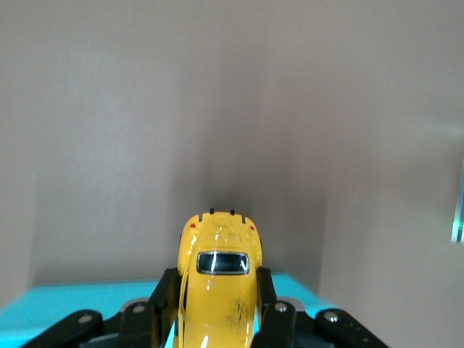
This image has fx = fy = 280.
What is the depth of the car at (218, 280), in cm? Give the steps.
Actual span ~ 4.0 cm
Edge pixels: (181, 278), (256, 282)
Apparent span = sqrt((256 - 181)**2 + (282 - 278)**2) = 75 px
Depth = focal length * actual span / apparent span = 280 * 4.0 / 75 = 14.9 cm
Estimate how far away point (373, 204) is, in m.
0.386
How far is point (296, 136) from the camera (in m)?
0.352
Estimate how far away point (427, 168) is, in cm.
40.3
